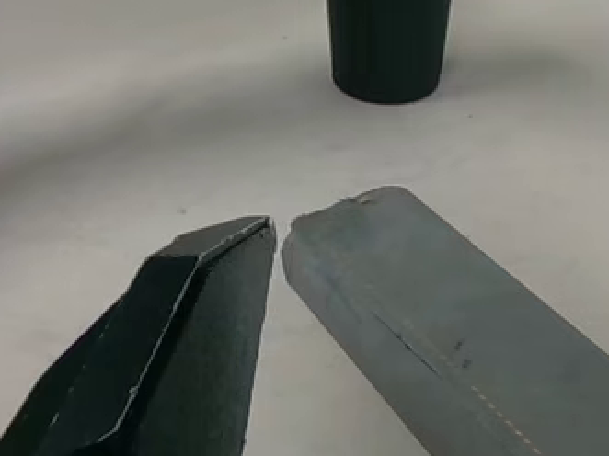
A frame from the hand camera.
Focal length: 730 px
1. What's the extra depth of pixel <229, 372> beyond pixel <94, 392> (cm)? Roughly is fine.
2
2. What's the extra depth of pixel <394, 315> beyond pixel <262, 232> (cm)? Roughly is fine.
11
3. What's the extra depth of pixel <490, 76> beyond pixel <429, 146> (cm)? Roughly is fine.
6
